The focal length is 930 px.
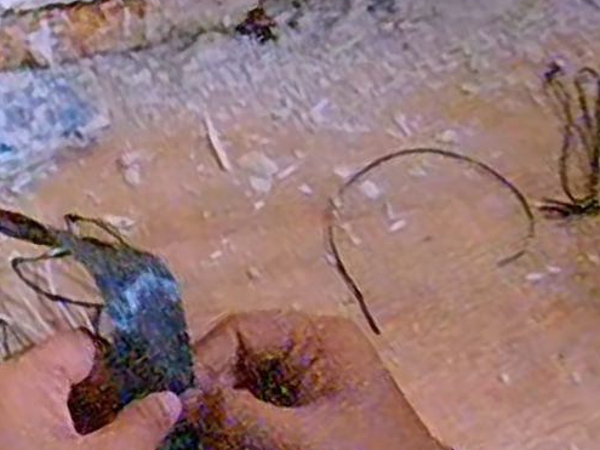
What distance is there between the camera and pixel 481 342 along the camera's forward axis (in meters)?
0.506

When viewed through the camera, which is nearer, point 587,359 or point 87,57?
point 587,359

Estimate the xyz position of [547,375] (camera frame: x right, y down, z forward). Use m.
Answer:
(0.122, 0.076, 0.500)

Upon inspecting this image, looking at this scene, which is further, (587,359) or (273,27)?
(273,27)

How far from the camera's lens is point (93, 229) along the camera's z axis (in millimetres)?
499

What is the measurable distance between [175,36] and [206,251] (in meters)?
0.180

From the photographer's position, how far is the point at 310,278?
507mm

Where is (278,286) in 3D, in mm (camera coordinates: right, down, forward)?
(-13, 33, 499)

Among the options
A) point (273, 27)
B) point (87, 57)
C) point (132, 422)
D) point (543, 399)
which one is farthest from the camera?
point (273, 27)

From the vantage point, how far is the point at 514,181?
23.46 inches

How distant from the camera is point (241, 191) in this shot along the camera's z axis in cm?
54.5

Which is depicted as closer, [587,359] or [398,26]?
[587,359]

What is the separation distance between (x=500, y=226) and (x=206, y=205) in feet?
0.564

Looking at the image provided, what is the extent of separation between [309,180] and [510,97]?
6.73 inches

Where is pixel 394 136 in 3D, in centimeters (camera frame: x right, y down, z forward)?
(5.7, -5.6, 60.6)

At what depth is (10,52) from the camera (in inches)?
21.89

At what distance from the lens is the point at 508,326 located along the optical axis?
0.517m

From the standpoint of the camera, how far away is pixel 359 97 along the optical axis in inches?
24.70

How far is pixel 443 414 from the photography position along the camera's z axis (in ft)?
1.531

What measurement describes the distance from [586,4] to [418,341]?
0.374 m

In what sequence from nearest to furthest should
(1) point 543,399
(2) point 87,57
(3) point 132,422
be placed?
(3) point 132,422 → (1) point 543,399 → (2) point 87,57

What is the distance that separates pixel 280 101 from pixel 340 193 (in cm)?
8.6

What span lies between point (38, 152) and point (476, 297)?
256mm
